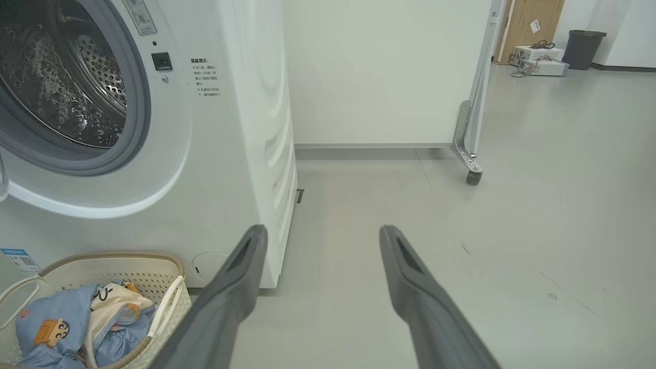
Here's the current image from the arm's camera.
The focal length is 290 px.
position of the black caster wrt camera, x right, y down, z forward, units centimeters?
(54.0, -16.6, 93.9)

